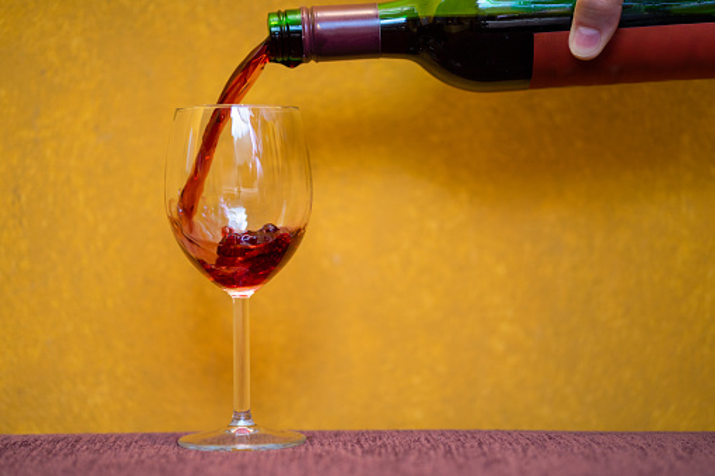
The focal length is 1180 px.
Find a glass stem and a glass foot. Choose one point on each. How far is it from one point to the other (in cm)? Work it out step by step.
Glass stem: at (240, 364), depth ~ 63.6 cm
Glass foot: at (242, 438), depth ~ 61.2 cm
Difference in the image plane ~ 3.6 cm
Depth difference = 63.6 - 61.2 = 2.4 cm
Straight-line distance = sqrt(difference in the image plane**2 + depth difference**2) = sqrt(3.6**2 + 2.4**2) = 4.3 cm
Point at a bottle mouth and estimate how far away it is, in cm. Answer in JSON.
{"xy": [285, 37], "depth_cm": 63.9}
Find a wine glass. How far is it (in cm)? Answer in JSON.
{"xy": [238, 225], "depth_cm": 60.9}
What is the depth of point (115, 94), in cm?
76.2
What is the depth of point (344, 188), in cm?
76.3
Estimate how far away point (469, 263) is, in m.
0.766
